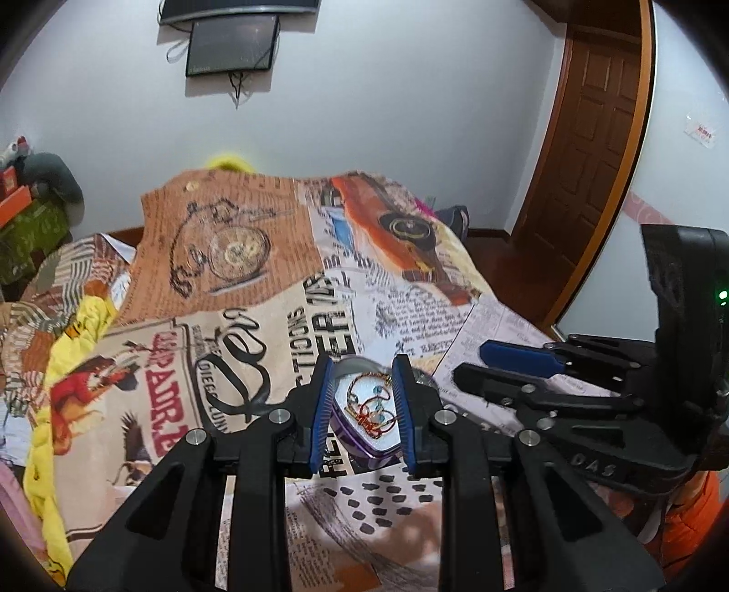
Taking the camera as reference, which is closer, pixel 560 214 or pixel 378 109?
pixel 378 109

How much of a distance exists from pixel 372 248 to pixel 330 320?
1.093 ft

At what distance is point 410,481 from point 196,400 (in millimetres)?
205

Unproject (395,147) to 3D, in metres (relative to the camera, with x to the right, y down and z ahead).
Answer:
(0.169, -0.817, 1.412)

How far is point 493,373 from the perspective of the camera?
0.440 ft

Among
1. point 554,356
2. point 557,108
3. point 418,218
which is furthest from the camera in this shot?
point 557,108

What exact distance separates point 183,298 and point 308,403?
453mm

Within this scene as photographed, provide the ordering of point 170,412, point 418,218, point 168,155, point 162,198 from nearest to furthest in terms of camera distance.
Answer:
1. point 170,412
2. point 162,198
3. point 418,218
4. point 168,155

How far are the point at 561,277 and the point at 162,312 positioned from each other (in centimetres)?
215.1

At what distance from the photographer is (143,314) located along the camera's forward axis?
379mm

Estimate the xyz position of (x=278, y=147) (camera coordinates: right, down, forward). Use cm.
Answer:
(-42.9, -71.5, 119.8)

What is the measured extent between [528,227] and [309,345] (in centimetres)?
215.6

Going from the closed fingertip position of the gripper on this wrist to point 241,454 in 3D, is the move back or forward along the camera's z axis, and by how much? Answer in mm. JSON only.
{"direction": "back", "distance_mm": 69}

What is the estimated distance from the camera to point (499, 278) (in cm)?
172.2

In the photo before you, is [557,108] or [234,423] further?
[557,108]

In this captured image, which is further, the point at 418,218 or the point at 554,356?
the point at 418,218

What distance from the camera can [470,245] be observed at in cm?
197.9

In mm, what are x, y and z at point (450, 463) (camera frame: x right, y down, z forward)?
(22, 45, 62)

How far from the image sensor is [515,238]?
203.1 centimetres

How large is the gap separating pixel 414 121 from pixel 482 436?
1624 mm

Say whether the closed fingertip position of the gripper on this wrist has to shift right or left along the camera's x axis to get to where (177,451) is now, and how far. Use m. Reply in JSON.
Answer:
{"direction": "left", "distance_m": 0.053}

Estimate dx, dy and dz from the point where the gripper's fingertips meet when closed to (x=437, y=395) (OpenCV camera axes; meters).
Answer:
(0.026, 0.002, -0.036)

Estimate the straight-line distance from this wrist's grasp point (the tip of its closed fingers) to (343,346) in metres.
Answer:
0.176

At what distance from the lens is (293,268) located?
48.8 cm

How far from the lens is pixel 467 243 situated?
78.51 inches

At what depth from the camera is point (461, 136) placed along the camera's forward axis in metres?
1.477

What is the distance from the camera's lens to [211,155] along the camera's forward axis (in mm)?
1083
